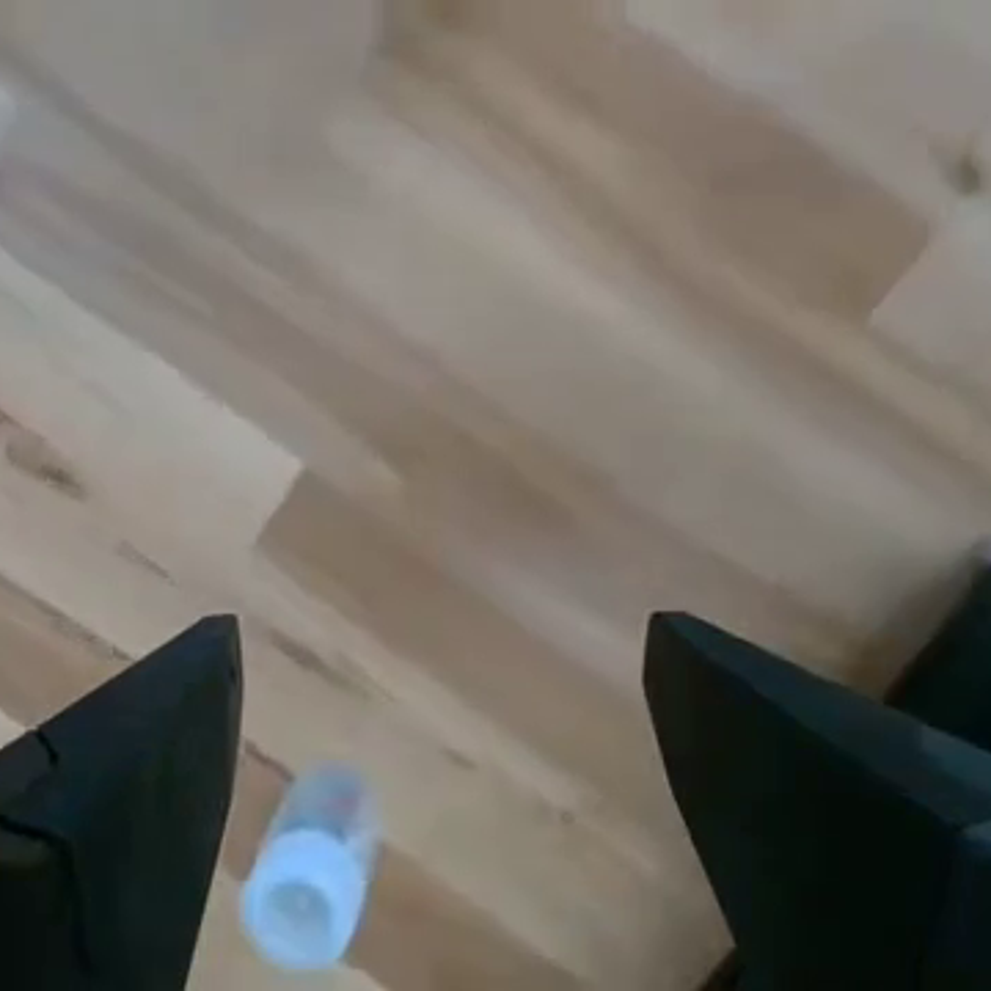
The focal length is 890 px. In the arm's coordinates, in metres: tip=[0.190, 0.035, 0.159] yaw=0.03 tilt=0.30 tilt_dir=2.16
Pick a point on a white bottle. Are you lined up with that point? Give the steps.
White bottle: pixel (304, 896)
Spot straight below the gripper: (499, 496)
Gap right in the picture ≈ -0.048 m
Gap up in the picture ≈ -0.103 m
Picture right, in the arm's axes = (cos(yaw), sin(yaw)) = (cos(0.03), sin(0.03)) = (1.000, 0.030)
Picture up, in the arm's axes = (-sin(yaw), cos(yaw)) = (-0.030, 1.000)
Move = gap right × picture right + gap up × picture up = -0.048 × (1.000, 0.030) + (-0.103) × (-0.030, 1.000) = (-0.045, -0.104) m
Goal = tip + move = (0.190, 0.035) + (-0.045, -0.104) = (0.145, -0.069) m
Length of the move = √((-0.045)² + (-0.104)²) = 0.113 m
Lined up (within 0.02 m)? 0.113 ≥ 0.02, so no
